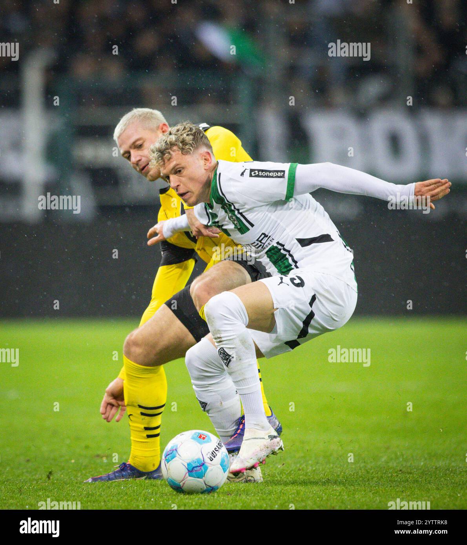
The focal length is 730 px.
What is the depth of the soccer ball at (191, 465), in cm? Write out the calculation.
Edge pixels: (160, 462), (229, 462)
Physical size ≈ 30.6 cm
Apparent size = 229 - 160 = 69 px
Depth = focal length * physical size / apparent size = 730 * 30.6 / 69 = 323.7 cm
